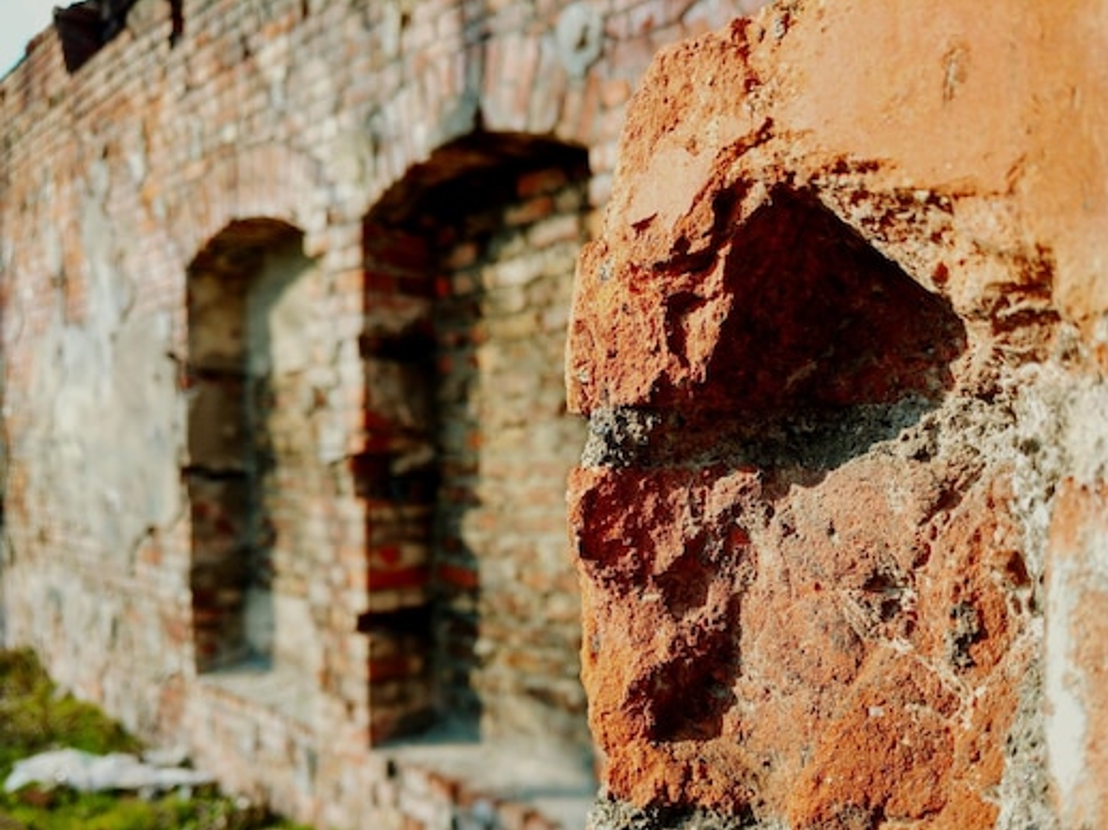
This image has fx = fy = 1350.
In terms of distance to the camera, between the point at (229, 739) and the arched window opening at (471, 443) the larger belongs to the point at (229, 739).
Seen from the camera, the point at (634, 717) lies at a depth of 1.08 meters.
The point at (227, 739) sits 4.64 meters from the camera.
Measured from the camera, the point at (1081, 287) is 0.79 meters away.
